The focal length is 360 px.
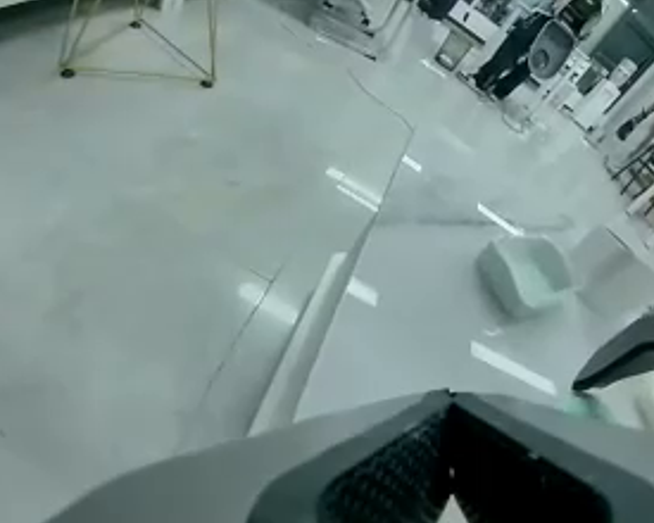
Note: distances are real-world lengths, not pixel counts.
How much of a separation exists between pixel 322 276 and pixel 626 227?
2.70 m

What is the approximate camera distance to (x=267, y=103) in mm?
1140

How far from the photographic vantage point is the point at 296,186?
95.9 cm

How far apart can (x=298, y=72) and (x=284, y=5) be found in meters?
0.84

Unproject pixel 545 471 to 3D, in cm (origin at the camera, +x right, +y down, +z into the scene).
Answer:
(4.5, 5.0, 6.6)

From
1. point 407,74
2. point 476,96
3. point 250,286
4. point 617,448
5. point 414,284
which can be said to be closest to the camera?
point 617,448

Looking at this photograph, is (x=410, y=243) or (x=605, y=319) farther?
(x=605, y=319)

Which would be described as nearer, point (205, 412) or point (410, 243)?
point (410, 243)

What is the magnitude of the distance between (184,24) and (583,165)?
328.5 centimetres

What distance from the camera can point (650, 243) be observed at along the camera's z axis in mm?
2077

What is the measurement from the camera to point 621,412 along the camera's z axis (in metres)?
0.27

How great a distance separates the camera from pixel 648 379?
30.3 cm

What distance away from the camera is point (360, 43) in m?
1.90

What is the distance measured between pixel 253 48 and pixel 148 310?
1163 millimetres

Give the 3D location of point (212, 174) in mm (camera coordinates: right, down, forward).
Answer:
(-277, -200, 868)

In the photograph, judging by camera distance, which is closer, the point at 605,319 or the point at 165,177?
the point at 605,319

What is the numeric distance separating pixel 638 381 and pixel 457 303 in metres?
0.26

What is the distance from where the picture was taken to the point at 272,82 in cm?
123.8

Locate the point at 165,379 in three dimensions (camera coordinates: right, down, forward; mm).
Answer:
(-258, 184, 573)

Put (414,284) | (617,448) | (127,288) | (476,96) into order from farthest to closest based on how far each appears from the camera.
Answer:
(476,96) > (127,288) > (414,284) > (617,448)

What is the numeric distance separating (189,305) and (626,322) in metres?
0.70

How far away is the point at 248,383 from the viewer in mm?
617

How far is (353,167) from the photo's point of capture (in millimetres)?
1114
